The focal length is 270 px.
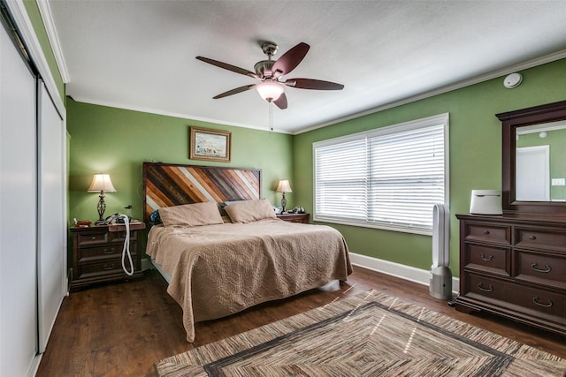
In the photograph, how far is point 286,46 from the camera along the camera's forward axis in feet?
7.63

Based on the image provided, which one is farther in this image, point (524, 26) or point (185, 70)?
point (185, 70)

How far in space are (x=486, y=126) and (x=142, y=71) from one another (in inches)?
144

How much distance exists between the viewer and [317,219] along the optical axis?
202 inches

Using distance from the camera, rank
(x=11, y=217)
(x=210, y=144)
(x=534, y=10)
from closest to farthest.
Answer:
(x=11, y=217)
(x=534, y=10)
(x=210, y=144)

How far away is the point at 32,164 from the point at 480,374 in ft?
10.3

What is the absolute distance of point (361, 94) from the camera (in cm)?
353

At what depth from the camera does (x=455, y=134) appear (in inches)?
125

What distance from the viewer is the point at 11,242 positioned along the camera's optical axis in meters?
1.32

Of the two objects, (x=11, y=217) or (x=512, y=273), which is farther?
(x=512, y=273)

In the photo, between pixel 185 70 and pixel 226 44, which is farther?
pixel 185 70

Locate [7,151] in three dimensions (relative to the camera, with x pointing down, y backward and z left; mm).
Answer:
(-173, -1273, 1284)

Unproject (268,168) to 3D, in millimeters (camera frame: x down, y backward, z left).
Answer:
(-396, -5324, 284)

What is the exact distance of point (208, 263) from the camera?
2.36 metres

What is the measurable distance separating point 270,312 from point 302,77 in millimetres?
2461

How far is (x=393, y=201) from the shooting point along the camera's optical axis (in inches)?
151

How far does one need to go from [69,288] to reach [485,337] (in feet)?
13.7

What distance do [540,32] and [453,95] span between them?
43.0 inches

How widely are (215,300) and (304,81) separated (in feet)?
6.76

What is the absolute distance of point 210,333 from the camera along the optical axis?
2.27 m

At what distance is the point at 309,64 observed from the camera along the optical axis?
268cm

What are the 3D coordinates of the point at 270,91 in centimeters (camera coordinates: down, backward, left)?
(-84, -236, 11)

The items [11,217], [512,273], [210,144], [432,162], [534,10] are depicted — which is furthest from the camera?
[210,144]
